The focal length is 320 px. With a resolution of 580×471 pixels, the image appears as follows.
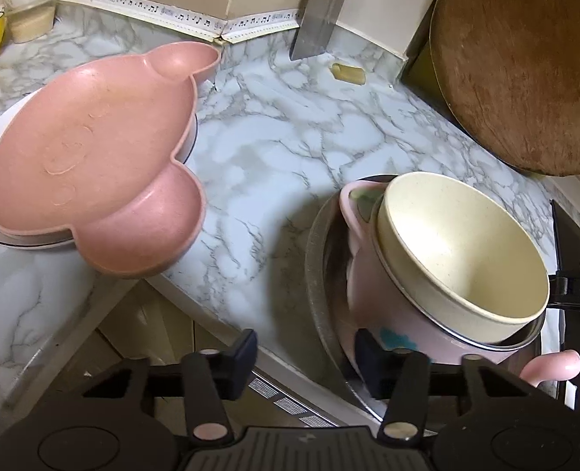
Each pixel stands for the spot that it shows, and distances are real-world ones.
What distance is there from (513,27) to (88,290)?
0.55m

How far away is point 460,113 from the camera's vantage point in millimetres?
439

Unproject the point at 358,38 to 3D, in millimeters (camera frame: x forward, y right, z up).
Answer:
(441, 103, 316)

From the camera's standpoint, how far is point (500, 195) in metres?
0.39

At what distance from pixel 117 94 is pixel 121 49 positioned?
0.612ft

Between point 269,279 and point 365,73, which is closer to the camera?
point 269,279

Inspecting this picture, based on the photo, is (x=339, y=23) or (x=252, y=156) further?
(x=339, y=23)

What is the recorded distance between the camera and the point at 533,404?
0.05m

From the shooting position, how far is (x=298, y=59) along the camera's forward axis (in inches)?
17.10

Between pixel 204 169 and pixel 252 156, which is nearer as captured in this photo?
pixel 204 169

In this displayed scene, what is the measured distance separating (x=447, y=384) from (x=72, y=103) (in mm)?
322

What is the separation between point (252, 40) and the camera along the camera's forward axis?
12.92 inches

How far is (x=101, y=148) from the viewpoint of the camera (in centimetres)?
21.1

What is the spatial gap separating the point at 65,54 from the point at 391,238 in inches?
19.22

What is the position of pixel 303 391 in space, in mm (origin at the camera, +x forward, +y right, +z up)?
(184, 7, -96)

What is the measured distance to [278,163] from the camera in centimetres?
28.5

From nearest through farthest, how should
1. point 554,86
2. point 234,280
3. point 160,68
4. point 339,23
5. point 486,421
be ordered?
point 486,421 → point 234,280 → point 160,68 → point 554,86 → point 339,23

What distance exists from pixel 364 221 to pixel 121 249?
12.8 cm

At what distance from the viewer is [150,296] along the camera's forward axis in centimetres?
19.8

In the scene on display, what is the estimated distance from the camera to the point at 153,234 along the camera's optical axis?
160mm

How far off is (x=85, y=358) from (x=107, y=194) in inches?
4.22

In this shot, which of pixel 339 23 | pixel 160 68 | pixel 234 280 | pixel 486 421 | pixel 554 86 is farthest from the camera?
pixel 339 23

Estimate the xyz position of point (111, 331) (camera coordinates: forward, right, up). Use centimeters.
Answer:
(18.0, -11.6, -6.0)
